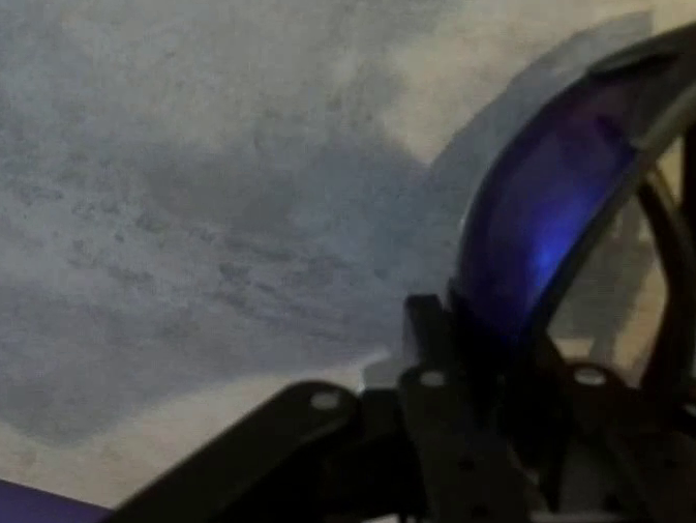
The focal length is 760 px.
### Report the depth value at pixel (169, 228).
18.7 cm

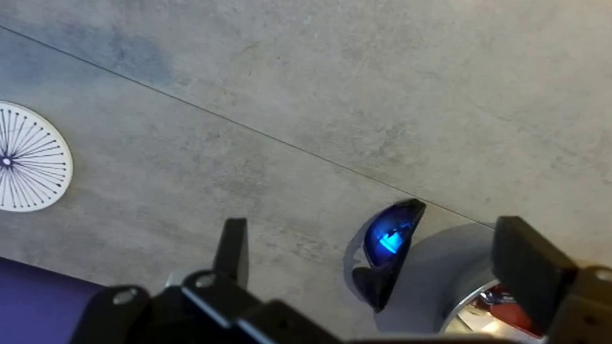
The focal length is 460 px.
### Report the depth value at pixel (519, 119).
42.3 cm

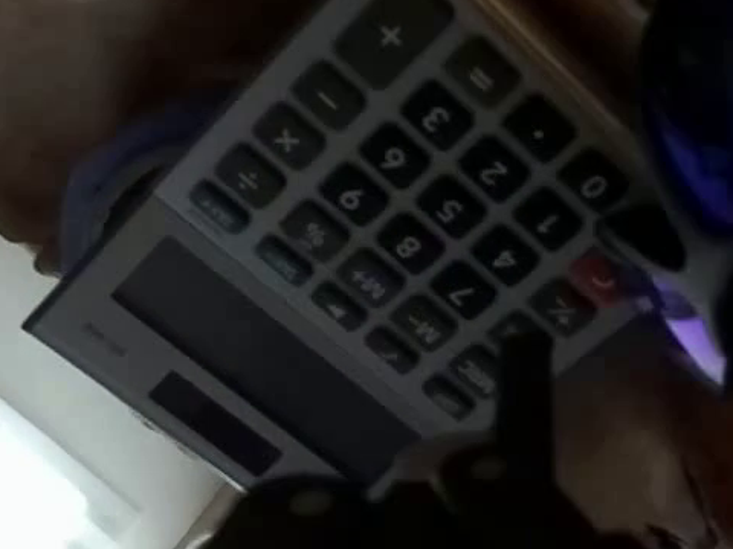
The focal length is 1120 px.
### Report the depth value at the tape roll at (121, 150).
28.9 cm

